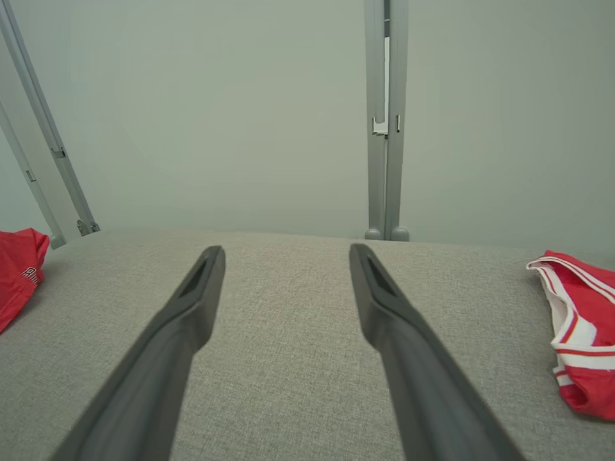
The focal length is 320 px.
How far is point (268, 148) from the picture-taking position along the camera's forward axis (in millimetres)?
724

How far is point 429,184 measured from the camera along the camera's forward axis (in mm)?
666

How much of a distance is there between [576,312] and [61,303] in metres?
0.545

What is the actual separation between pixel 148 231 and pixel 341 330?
1.408 feet

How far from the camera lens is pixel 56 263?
18.36 inches

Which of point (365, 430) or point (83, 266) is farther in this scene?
point (83, 266)

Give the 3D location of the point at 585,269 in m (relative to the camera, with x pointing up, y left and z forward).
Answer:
(-0.039, -0.275, 0.329)

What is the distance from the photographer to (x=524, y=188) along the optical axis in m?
0.617

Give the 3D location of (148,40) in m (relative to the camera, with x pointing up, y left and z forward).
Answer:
(0.430, 0.356, 0.667)

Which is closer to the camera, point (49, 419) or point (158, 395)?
point (158, 395)

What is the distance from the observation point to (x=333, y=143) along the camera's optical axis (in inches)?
27.17

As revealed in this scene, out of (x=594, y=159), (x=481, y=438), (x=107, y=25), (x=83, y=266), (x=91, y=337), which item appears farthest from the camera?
(x=107, y=25)

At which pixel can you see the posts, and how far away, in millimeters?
(50,128), 821 millimeters

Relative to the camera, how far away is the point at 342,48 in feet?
1.979

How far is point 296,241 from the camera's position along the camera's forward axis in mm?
474

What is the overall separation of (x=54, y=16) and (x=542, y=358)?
3.615ft

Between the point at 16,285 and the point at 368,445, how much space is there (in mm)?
425

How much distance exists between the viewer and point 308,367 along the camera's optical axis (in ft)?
0.852
